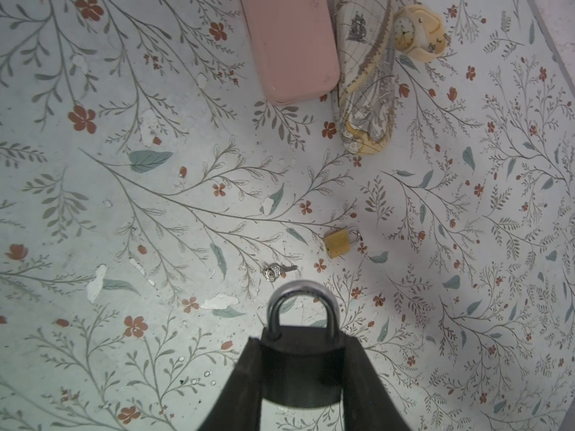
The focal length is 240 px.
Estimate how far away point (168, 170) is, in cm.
20.8
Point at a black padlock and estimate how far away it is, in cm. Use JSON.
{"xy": [302, 352], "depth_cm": 8.0}
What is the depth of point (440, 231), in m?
0.318
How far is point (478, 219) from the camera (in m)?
0.339
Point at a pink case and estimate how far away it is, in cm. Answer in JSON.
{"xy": [290, 26], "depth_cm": 19.9}
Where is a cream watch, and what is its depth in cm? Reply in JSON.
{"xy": [427, 36], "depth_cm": 27.6}
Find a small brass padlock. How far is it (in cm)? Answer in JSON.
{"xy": [338, 244], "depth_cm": 25.9}
